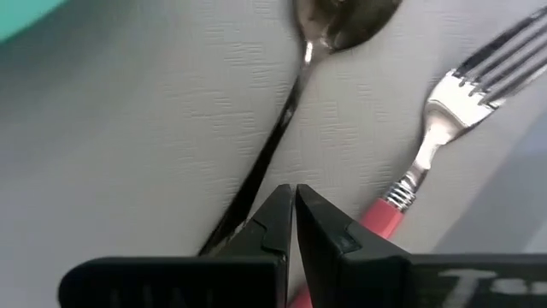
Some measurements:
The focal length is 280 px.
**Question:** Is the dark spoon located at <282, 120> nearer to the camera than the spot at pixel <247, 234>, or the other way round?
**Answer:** The spot at pixel <247, 234>

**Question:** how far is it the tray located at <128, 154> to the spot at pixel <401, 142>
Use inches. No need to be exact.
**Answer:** 4 inches

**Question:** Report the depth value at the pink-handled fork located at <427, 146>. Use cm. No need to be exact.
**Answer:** 11 centimetres

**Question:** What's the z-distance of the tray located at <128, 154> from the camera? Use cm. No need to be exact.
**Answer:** 10 centimetres

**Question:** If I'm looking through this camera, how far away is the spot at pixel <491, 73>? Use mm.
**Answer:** 112 millimetres

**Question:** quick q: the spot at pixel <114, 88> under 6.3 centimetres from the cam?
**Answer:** No

